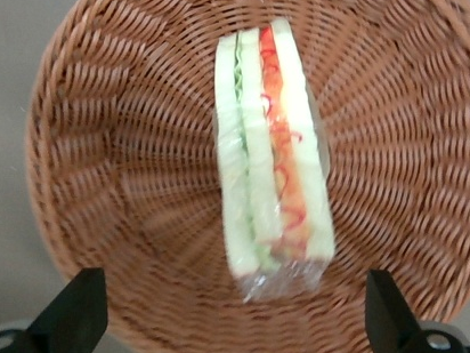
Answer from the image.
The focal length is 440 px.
<question>What distance is the sandwich from the robot's fingertips?</question>
<answer>around 6.4 cm</answer>
<question>How far must you still advance to be level with the basket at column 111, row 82?</question>
<answer>around 13.7 cm</answer>
<question>Horizontal alignment with the basket requires moving which way, left or right?</question>
<answer>left</answer>
